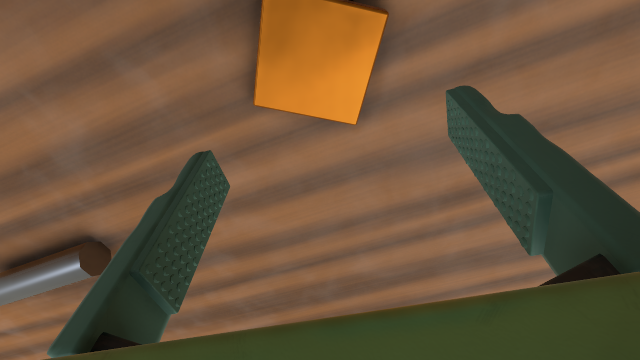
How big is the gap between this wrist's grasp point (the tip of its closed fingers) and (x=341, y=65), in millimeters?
87

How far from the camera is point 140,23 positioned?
0.687 feet

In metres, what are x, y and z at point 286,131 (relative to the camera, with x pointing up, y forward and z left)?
(0.038, 0.253, 0.026)

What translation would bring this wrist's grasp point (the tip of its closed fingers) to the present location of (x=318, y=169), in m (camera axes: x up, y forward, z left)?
(-0.008, 0.128, 0.005)

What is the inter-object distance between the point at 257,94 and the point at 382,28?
0.300 feet

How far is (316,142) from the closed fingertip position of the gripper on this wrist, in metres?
0.114

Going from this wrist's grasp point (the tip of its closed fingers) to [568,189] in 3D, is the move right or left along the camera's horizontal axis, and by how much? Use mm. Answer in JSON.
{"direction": "right", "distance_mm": 51}

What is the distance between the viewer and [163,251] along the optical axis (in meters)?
0.103

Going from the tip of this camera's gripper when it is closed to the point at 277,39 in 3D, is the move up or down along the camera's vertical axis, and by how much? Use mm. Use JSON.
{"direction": "up", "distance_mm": 71}

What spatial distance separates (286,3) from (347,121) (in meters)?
0.085

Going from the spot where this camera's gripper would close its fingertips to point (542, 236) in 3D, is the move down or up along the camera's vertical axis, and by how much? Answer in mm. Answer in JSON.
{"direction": "down", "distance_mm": 31}

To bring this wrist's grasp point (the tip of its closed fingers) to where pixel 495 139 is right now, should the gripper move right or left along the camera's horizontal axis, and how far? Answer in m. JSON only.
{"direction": "right", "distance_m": 0.048}

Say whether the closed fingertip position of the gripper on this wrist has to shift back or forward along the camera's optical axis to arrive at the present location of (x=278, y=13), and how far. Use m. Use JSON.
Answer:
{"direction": "forward", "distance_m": 0.047}

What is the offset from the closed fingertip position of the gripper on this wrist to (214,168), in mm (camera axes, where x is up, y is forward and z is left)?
(-11, 2, 52)

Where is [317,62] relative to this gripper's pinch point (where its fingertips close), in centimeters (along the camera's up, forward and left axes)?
(6.0, 6.3, 0.5)

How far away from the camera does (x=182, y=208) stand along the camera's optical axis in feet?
0.385

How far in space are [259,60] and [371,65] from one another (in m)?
0.073

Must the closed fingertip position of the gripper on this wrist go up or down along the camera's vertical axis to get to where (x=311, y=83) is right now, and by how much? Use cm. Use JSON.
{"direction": "up", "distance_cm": 4.8}

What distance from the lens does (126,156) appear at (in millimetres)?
268

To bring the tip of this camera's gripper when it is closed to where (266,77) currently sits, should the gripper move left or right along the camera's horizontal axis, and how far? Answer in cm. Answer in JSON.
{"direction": "left", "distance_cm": 3.9}
